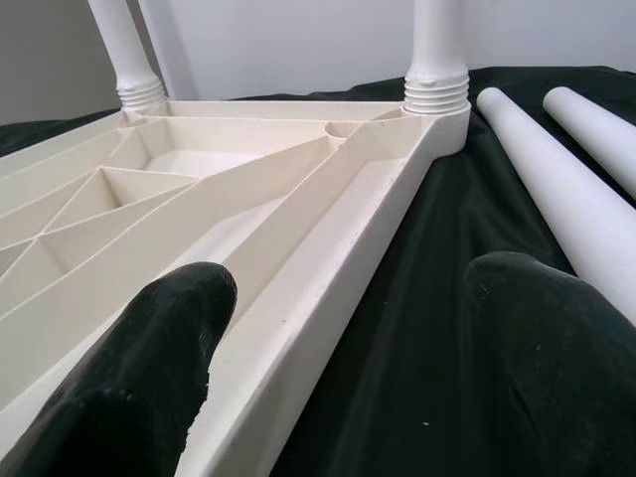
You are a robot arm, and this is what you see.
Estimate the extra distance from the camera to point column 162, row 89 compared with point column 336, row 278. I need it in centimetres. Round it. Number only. 33
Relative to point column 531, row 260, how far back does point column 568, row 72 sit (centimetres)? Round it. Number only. 31
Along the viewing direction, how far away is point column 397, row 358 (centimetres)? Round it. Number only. 16
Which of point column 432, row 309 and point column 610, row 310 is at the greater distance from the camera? point column 432, row 309
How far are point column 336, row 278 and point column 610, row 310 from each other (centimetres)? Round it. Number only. 10
